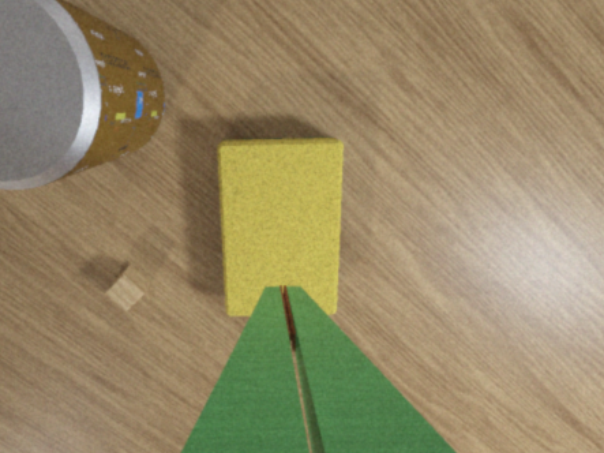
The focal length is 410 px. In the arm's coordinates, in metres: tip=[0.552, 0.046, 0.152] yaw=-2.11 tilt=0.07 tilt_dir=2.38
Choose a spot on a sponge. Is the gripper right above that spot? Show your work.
Sponge: pixel (280, 217)
Going straight down, the gripper lands at: (275, 230)
Error right in the picture ≈ 0.002 m
Error up in the picture ≈ 0.008 m
Picture right, in the arm's axes = (cos(yaw), sin(yaw)) = (cos(-2.11), sin(-2.11)) = (-0.513, -0.858)
Picture up, in the arm's axes = (-sin(yaw), cos(yaw)) = (0.858, -0.513)
Move = error right × picture right + error up × picture up = 0.002 × (-0.513, -0.858) + 0.008 × (0.858, -0.513) = (0.006, -0.006) m
New position = tip + move = (0.552, 0.046) + (0.006, -0.006) = (0.558, 0.040) m
Length of the move = √(0.006² + (-0.006)²) = 0.008 m
Lined up (within 0.02 m)? 0.008 < 0.02, so yes
